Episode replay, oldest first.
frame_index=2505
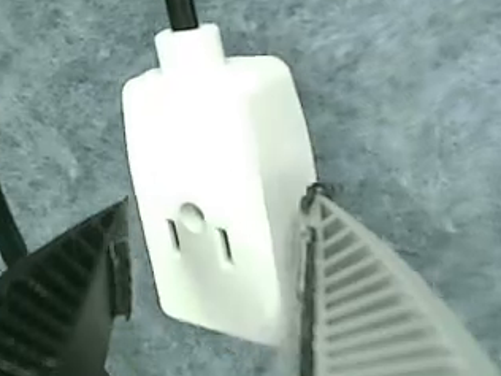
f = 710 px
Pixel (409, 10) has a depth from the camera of 5 in.
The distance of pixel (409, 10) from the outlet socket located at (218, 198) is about 2 in.
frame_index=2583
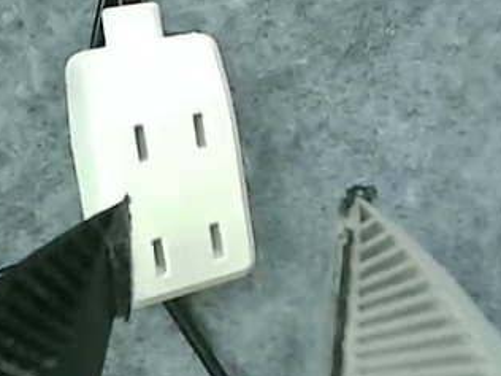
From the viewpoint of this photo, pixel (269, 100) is 6 in away.
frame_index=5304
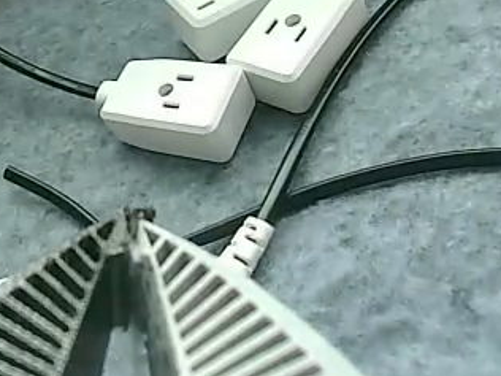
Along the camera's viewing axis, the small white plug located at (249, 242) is 8 in out.
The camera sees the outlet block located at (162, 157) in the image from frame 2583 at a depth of 5 in.
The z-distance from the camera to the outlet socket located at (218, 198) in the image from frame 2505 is 5 in.
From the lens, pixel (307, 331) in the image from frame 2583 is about 7 in away.
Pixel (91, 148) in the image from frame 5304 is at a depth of 10 in.
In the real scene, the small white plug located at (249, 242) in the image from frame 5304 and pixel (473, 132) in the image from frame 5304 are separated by 3 in, point to point.
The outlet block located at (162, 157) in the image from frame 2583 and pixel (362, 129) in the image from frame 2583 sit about 2 in from each other.
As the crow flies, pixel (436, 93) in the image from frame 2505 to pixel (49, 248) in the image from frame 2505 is 3 in.
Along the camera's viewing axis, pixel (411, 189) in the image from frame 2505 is 6 in out.
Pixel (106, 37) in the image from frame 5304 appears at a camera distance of 12 in.
